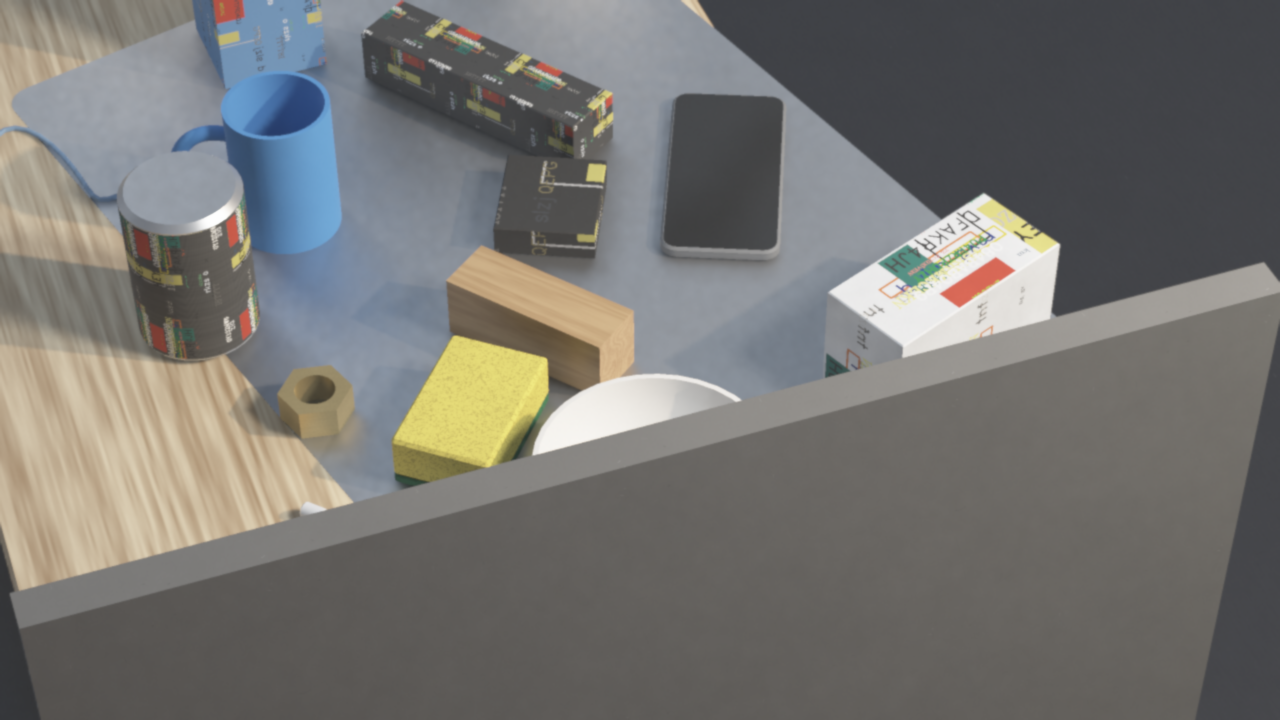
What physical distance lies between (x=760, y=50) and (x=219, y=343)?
53.32 inches

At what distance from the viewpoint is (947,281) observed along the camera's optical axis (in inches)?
65.28

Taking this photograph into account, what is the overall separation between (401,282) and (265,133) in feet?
0.437

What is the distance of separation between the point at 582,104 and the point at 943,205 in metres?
1.019

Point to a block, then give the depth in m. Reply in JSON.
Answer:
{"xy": [540, 318], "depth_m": 1.685}

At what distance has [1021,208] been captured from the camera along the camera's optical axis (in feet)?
9.160

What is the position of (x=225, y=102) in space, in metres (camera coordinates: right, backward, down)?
(-0.255, -1.750, -0.159)

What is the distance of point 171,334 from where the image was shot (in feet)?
5.585

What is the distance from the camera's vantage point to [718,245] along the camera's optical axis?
5.846 feet

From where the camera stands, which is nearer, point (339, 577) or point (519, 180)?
point (339, 577)

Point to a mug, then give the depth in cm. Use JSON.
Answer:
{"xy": [280, 158], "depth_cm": 173.5}

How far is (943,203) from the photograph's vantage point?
2798 mm

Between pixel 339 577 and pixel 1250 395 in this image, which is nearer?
pixel 339 577

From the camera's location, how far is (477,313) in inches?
67.40

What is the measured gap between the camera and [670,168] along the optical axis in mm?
1835

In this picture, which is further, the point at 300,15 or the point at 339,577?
the point at 300,15

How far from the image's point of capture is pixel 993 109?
290.2cm

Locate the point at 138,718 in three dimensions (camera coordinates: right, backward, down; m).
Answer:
(-0.211, -1.196, 0.151)

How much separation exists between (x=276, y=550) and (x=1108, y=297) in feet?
5.419
